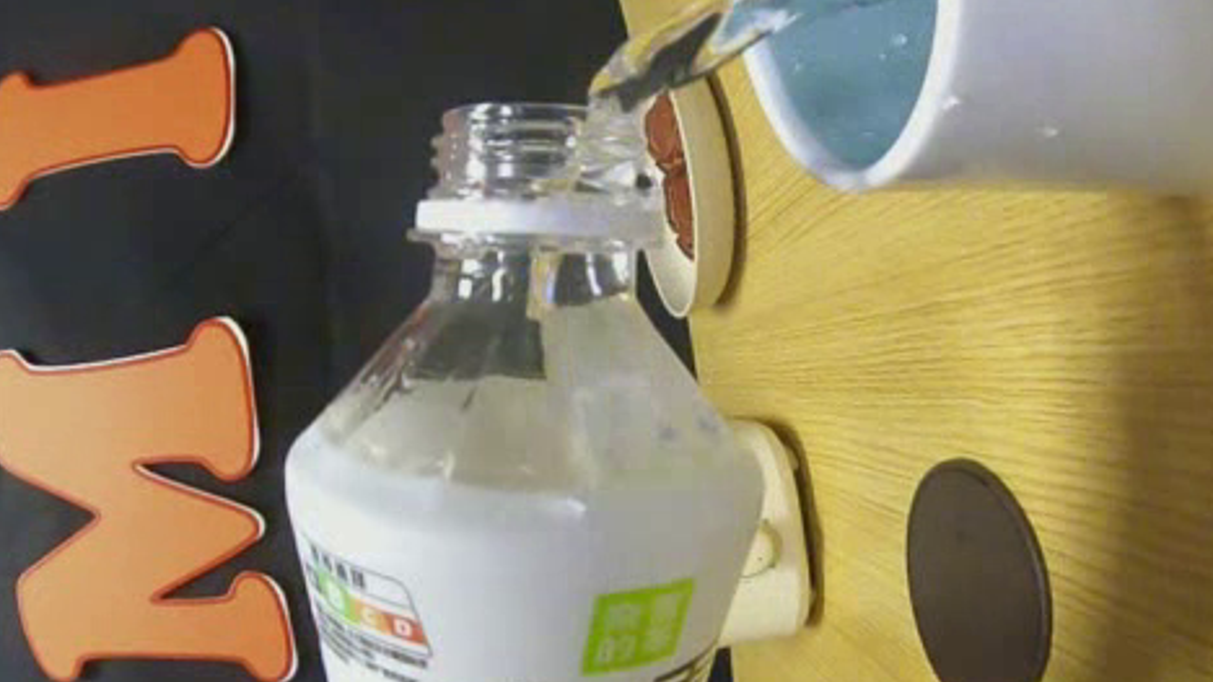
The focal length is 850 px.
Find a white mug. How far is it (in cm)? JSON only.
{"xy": [1136, 32], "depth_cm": 6.2}
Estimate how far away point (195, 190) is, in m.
0.723
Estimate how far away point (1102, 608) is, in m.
0.200
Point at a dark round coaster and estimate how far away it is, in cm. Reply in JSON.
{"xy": [973, 543], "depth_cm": 26.8}
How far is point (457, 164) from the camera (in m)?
0.096
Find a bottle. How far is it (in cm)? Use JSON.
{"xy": [524, 478], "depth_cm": 8.5}
